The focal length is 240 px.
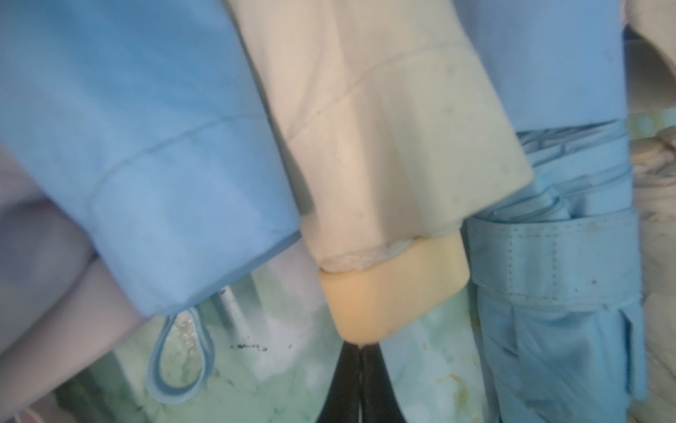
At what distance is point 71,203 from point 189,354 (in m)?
0.069

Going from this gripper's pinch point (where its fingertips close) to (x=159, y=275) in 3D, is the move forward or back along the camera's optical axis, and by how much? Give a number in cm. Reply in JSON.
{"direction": "back", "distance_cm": 4.4}

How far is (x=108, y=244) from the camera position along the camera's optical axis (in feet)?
0.174

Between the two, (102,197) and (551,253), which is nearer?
(102,197)

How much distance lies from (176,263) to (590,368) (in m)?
0.147

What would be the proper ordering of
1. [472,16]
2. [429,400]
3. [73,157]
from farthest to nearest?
[429,400] > [472,16] > [73,157]

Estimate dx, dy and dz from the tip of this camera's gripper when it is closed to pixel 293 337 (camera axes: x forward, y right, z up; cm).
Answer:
(0.9, -2.5, -0.3)

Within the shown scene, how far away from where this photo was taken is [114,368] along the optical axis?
3.50 inches

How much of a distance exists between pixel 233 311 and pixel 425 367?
97mm

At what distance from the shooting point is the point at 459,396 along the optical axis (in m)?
0.127

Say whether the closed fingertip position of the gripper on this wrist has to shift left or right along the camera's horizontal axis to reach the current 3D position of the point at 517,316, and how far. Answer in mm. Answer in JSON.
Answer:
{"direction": "right", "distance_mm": 70}

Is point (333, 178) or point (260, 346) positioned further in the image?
point (260, 346)

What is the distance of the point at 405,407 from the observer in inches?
4.74

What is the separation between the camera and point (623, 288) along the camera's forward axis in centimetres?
8.9

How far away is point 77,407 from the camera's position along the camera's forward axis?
87mm

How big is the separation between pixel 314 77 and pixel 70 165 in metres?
0.054

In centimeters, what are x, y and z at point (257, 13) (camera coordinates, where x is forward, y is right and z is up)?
(6.0, -2.3, 4.6)

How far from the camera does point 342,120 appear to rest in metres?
0.058

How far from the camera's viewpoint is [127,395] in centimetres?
9.1

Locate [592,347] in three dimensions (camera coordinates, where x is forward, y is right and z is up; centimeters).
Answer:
(9.2, 9.5, -5.1)

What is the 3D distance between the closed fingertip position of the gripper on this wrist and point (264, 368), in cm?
4.1

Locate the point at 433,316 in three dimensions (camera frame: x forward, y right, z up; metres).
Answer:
(0.119, 0.043, -0.051)

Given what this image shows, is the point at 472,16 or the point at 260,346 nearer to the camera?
the point at 472,16

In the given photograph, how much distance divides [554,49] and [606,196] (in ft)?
0.173

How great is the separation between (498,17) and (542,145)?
1.64 inches

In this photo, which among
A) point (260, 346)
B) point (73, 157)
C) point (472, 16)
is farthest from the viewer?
point (260, 346)

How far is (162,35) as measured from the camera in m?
0.049
